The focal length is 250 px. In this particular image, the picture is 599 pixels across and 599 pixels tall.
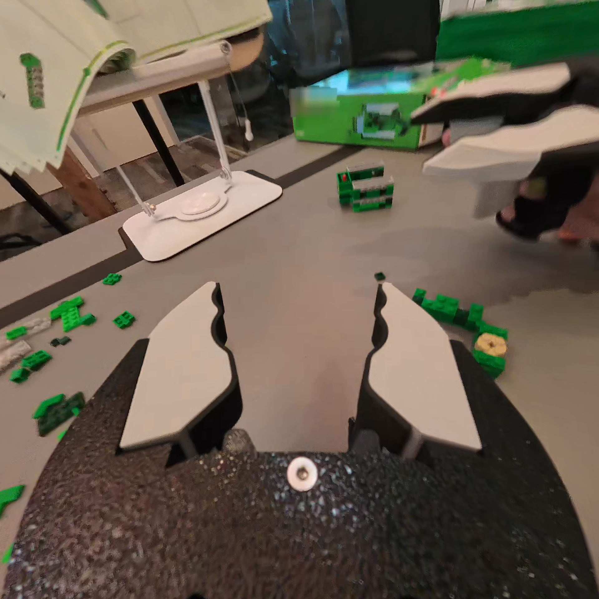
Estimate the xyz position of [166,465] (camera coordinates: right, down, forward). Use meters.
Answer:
(-0.029, 0.036, 0.054)

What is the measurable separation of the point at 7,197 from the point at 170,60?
12.356 ft

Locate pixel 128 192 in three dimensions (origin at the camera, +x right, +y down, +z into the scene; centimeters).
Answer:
(-161.4, -101.6, 237.5)

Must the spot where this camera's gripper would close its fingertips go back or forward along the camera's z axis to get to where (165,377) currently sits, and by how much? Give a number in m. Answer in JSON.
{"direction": "back", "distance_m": 0.070}

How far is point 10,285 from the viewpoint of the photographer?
0.339 m

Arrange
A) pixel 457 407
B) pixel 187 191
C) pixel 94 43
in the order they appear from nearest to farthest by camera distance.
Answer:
pixel 457 407, pixel 94 43, pixel 187 191

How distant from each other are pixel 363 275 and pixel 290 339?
9.9 cm

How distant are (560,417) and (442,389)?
0.145 metres

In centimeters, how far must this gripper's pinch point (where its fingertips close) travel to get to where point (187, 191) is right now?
40.3

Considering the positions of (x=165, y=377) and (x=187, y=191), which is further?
(x=187, y=191)

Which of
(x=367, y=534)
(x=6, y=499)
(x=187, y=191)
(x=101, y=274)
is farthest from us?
(x=187, y=191)

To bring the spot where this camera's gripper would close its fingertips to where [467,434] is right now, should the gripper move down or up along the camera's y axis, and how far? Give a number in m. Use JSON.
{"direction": "down", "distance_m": 0.042}

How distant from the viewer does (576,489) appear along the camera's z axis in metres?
0.128

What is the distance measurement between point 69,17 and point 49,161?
0.108 meters

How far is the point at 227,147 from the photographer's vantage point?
277.3 cm

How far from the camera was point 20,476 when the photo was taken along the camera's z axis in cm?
17.3

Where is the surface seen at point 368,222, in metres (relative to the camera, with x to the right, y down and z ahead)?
(0.085, -0.094, 0.308)

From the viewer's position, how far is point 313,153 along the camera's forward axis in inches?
19.07

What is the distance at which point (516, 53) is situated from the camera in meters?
0.424

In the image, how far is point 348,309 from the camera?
0.742 ft

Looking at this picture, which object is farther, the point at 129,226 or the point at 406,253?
the point at 129,226

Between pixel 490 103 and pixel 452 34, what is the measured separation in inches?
19.38

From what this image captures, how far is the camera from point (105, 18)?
0.676 feet

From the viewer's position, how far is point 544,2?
0.376 metres

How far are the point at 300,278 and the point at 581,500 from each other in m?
0.230

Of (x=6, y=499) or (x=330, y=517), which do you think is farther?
(x=6, y=499)

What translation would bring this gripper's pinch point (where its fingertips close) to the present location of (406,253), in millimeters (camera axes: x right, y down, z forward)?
(112, -39, 118)
